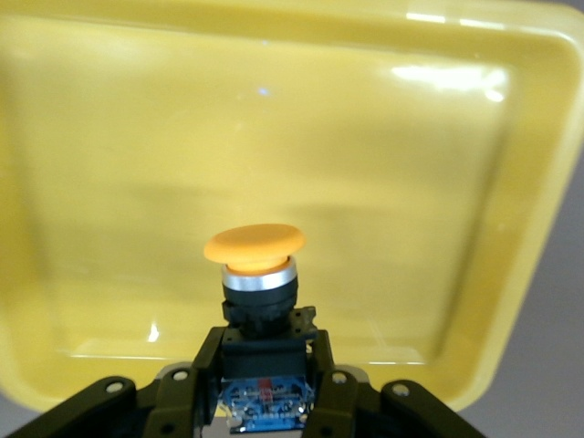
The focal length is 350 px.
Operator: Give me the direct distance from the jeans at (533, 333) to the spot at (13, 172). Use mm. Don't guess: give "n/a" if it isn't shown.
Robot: n/a
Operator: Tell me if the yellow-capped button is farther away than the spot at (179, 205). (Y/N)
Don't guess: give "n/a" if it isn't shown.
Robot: N.
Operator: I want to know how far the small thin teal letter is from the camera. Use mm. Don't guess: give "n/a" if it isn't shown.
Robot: n/a
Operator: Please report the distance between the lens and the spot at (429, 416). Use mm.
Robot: About 97 millimetres.
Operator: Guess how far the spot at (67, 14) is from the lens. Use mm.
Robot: About 168 millimetres.
